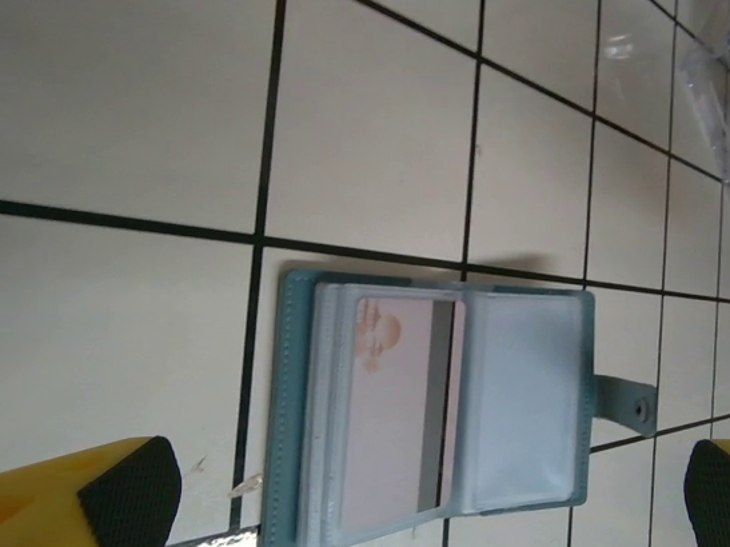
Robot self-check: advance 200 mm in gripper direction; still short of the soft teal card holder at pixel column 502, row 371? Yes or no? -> no
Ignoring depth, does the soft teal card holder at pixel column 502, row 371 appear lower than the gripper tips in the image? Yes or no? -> no
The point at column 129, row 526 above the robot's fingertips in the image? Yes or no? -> no
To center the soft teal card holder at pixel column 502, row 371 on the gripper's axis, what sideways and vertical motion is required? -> 33 mm right / 73 mm down
